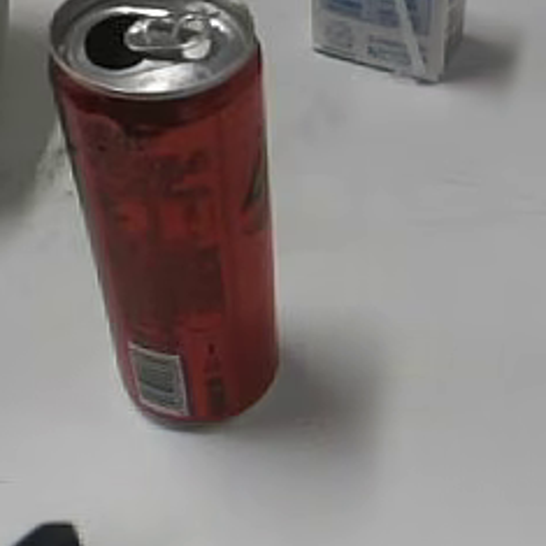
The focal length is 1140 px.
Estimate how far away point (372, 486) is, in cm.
37.3
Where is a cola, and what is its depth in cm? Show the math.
Location: (168, 203)
Edge pixels: (80, 205), (268, 195)
Size in pixels = sqrt((268 - 80)**2 + (205 - 195)**2) = 188 px
Real size ~ 5.2 cm
Distance = focal length * real size / size in pixels = 1140 * 5.2 / 188 = 31.5 cm
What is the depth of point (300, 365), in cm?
40.3
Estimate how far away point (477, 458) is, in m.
0.38
